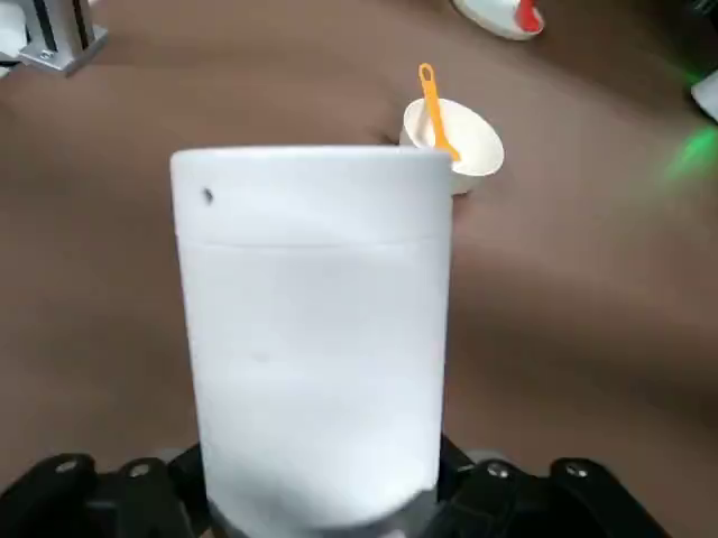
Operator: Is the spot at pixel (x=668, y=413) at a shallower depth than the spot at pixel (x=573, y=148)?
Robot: yes
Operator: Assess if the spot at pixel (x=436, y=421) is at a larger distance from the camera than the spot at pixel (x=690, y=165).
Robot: no
